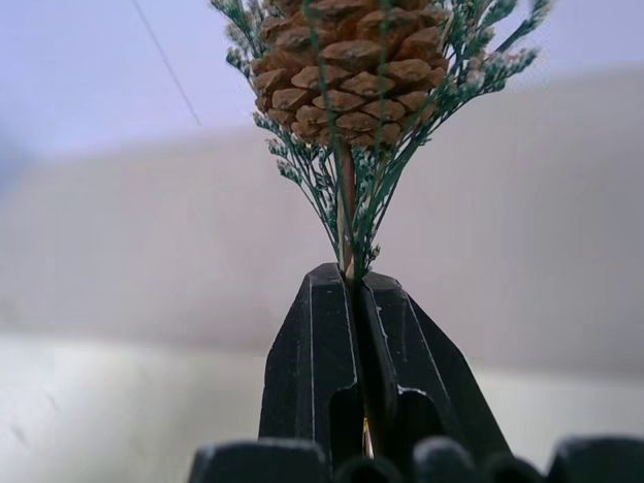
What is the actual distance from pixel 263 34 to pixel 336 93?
0.02 metres

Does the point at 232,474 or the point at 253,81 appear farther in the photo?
the point at 253,81

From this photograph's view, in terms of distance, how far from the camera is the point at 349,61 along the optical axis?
0.08 meters

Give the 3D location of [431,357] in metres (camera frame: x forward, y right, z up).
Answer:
(0.067, 0.018, -0.019)

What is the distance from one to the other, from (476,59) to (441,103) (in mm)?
13

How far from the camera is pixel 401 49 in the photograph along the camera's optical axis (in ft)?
0.26

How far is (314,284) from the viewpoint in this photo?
87 mm

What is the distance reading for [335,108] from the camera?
82 millimetres

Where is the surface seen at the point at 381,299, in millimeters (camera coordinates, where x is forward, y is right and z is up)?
(80, 12, -11)

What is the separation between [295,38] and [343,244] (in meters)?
0.04

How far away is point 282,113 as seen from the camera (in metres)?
0.09

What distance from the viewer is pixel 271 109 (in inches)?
3.50

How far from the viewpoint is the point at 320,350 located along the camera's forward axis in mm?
65

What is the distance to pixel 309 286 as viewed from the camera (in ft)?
0.28

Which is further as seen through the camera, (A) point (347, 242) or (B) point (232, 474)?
(A) point (347, 242)

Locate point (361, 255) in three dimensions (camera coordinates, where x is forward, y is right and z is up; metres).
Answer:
(0.093, 0.009, -0.003)

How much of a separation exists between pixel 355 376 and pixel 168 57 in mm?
628

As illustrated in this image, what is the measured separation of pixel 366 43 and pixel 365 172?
0.03m

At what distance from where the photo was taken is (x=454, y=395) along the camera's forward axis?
62 mm

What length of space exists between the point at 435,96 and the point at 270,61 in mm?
35
